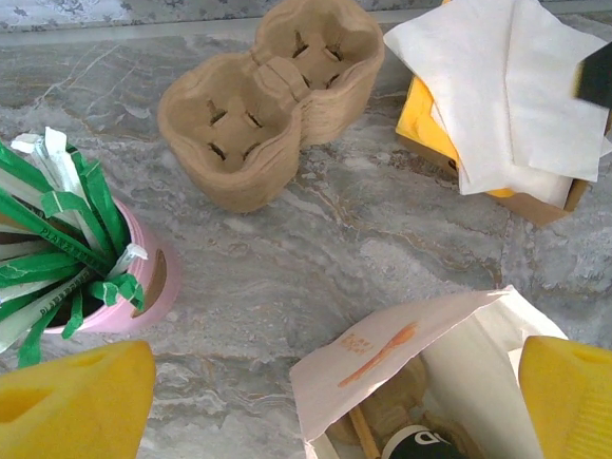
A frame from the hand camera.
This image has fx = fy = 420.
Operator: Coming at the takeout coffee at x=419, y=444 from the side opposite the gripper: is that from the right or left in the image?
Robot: right
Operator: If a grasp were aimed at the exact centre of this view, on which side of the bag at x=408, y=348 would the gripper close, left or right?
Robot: left
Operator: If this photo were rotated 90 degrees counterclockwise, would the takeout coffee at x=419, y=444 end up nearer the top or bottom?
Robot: top
